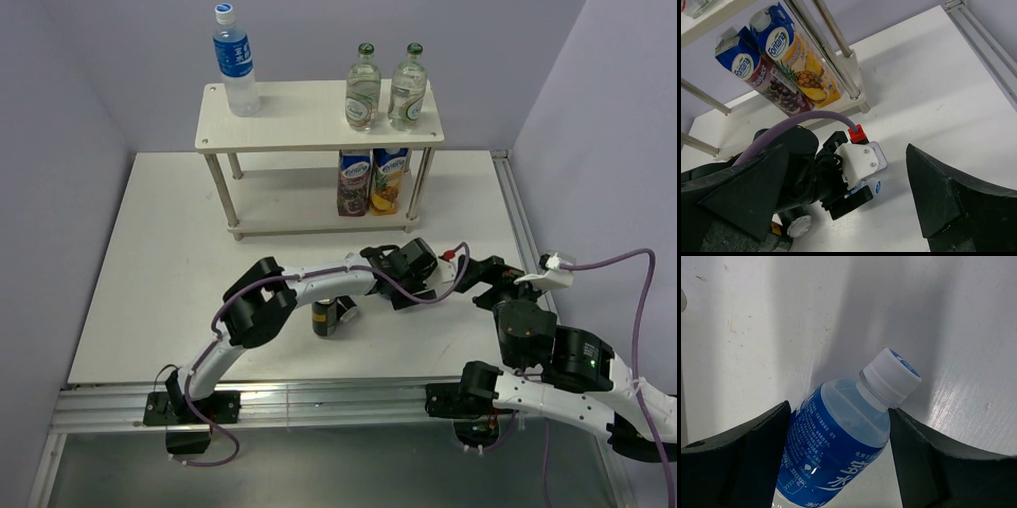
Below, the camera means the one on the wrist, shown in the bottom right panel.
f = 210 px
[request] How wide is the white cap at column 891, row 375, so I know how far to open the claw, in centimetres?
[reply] about 2.8 cm
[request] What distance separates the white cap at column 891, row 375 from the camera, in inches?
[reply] about 4.5 in
